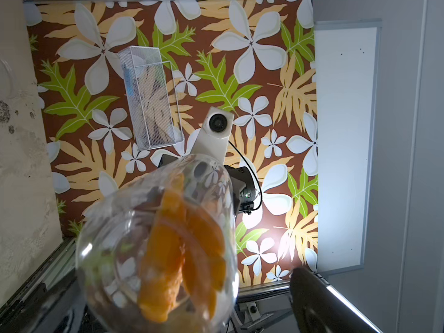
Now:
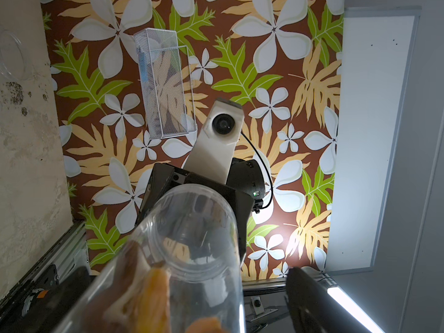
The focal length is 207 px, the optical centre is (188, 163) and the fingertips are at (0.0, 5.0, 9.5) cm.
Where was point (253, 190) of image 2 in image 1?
[244, 192]
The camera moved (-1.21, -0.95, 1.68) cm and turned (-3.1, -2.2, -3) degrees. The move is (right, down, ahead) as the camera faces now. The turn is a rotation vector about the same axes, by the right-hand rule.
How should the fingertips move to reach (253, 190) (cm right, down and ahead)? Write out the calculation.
In image 1: (244, 192)
Lens distortion: small
Without the rotation = (244, 192) rotated by (3.1, 2.2, 3) degrees = (251, 184)
Shift in y = 184 - 190 = -6 px, too small to triangulate
Depth by eye ≈ 28.7 cm
Right of the camera ≈ 8.9 cm
Down from the camera ≈ 3.6 cm
From the fingertips = (right, down, depth) - fingertips = (8.9, 3.6, 28.7) - (0.0, 5.0, 9.5) = (8.9, -1.4, 19.2) cm
Would the fingertips close on that exact spot? no
